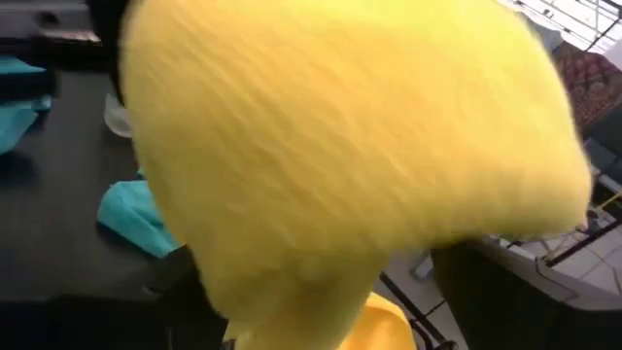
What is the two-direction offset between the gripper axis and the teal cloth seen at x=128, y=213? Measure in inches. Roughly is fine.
Left by 9in, then down by 5in.
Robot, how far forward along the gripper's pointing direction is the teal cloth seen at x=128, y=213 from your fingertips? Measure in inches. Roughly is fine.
Approximately 9in.
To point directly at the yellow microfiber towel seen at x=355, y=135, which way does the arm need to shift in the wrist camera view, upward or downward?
Up.
